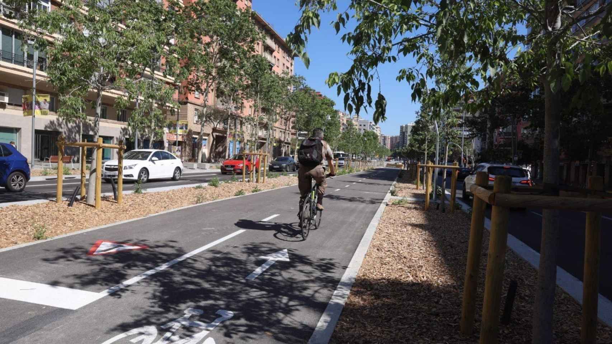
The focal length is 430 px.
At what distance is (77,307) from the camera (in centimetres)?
396

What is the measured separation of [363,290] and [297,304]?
2.96 ft

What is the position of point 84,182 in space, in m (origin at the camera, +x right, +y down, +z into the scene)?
(-5.16, 0.25, 10.04)

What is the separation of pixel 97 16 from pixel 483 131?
3345 cm

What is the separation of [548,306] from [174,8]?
3212 cm

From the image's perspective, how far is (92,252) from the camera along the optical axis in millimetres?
5910

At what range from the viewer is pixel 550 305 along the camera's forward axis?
10.3 feet

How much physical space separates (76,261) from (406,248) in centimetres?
494

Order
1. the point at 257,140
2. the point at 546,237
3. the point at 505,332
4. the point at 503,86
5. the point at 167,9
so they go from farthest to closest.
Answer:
the point at 257,140 → the point at 167,9 → the point at 503,86 → the point at 505,332 → the point at 546,237

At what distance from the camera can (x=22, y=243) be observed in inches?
245

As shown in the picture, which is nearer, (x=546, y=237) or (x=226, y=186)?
(x=546, y=237)

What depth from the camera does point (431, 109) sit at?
56.3ft

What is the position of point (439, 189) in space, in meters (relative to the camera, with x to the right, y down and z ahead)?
(5.16, 0.67, 16.62)

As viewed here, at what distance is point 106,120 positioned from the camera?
35500 millimetres

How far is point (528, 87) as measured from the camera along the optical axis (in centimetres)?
595

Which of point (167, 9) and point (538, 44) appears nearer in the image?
point (538, 44)

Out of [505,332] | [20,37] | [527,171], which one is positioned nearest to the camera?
[505,332]

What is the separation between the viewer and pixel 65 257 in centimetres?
556

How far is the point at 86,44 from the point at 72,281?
6373 mm

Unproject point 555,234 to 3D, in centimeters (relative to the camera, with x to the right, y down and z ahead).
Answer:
(181, 46, 314)

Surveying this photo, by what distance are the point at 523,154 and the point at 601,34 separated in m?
39.3

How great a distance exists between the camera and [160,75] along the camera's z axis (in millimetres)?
35500

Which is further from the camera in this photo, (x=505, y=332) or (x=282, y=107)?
(x=282, y=107)
